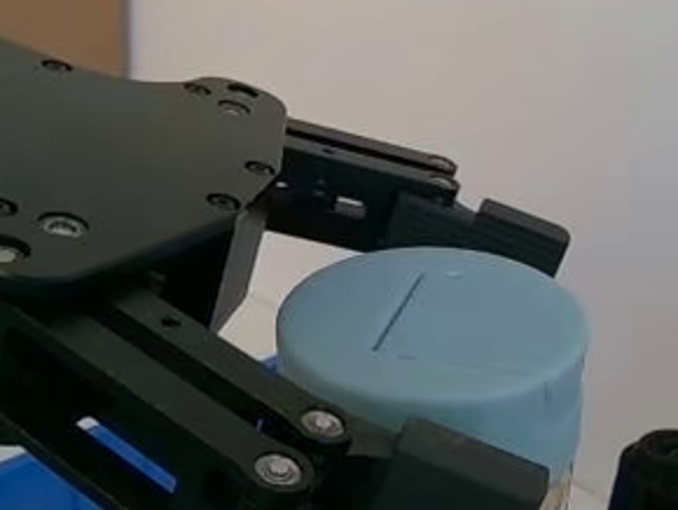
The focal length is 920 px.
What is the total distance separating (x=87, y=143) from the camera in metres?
0.138

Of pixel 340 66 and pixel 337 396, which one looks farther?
pixel 340 66

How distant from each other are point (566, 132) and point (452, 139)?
0.091 m

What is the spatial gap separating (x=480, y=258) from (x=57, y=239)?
6.1 centimetres

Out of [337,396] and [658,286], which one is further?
[658,286]

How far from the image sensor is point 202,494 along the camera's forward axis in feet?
0.336

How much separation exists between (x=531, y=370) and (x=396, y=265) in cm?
3.1

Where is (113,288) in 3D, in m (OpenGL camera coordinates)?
(-0.027, -0.004, -0.115)

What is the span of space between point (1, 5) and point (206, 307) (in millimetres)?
714

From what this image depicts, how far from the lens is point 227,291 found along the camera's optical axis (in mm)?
144

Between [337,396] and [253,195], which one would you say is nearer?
[337,396]

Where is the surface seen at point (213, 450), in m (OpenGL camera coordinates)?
(-0.013, -0.021, -0.099)

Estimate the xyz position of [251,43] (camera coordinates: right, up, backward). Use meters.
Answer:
(-0.068, 0.168, -0.740)

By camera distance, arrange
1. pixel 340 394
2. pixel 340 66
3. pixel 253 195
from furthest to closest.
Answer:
pixel 340 66
pixel 253 195
pixel 340 394

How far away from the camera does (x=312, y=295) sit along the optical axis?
0.441 ft

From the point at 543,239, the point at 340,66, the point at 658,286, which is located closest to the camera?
the point at 543,239

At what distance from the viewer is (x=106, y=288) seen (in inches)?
4.49

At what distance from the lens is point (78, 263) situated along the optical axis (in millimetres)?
111

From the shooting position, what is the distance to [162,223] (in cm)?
12.5

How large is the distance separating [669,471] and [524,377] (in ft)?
0.869

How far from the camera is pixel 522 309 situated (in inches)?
5.04

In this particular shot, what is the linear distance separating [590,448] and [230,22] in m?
0.432

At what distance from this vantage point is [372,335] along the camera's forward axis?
0.122 metres
